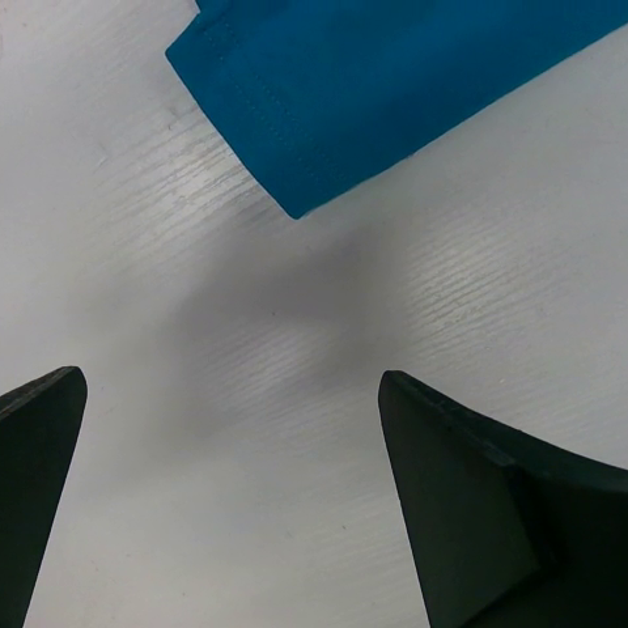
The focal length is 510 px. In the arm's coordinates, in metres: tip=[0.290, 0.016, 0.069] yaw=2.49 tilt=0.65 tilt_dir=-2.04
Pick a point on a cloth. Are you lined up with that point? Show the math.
Cloth: at (323, 92)
Going straight down, the gripper lands at: (255, 331)
Offset right in the picture ~ 0.023 m
Offset up in the picture ~ 0.083 m
Picture right, in the arm's axes = (cos(yaw), sin(yaw)) = (cos(2.49), sin(2.49)) = (-0.795, 0.606)
Picture up, in the arm's axes = (-sin(yaw), cos(yaw)) = (-0.606, -0.795)
Move = offset right * picture right + offset up * picture up = 0.023 * (-0.795, 0.606) + 0.083 * (-0.606, -0.795) = (-0.069, -0.052) m
New position = tip + move = (0.290, 0.016) + (-0.069, -0.052) = (0.221, -0.036) m
Length of the move = sqrt((-0.069)**2 + (-0.052)**2) = 0.086 m
Lined up (within 0.02 m)? 0.086 >= 0.02, so no
